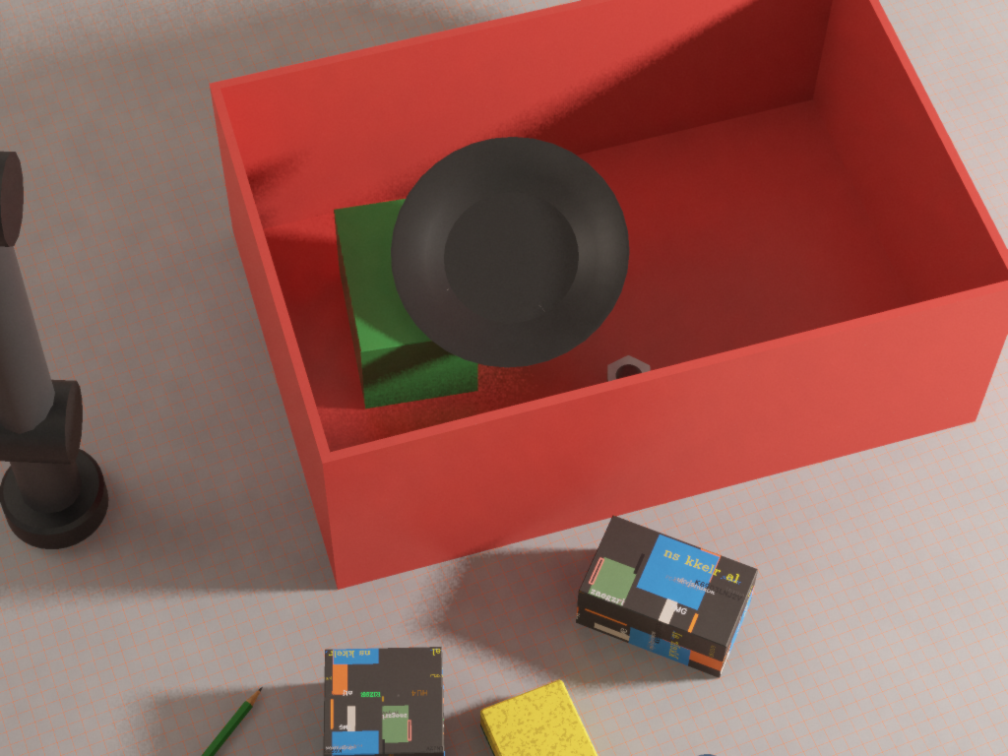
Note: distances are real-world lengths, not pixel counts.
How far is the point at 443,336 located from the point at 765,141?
1.464ft

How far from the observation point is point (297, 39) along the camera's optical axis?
2250mm

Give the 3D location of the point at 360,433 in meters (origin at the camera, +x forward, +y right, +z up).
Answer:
(2.000, -0.130, -0.050)

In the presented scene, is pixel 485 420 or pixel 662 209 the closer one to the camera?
pixel 485 420

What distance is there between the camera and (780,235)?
6.961 feet

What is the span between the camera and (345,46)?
2.246 metres

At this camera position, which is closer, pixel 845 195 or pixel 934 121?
pixel 934 121

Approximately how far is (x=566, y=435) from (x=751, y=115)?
0.532 m

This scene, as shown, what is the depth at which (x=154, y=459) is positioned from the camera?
1987 millimetres

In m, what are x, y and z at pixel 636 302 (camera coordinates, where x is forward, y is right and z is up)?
(2.079, 0.124, 0.071)

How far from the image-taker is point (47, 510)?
1913mm

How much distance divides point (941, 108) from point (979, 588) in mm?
534

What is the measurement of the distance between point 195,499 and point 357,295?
0.232 metres

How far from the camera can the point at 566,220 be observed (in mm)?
1963

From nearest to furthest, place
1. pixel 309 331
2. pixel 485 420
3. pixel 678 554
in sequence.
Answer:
1. pixel 485 420
2. pixel 678 554
3. pixel 309 331

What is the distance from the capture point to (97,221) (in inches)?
83.72

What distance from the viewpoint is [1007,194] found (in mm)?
2154
